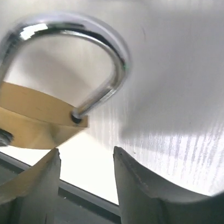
> Where is the padlock at pixel (23,121) left-right relative to the gripper fingers, and how far?
A) 34 millimetres right B) 34 millimetres left
B) 34 millimetres left
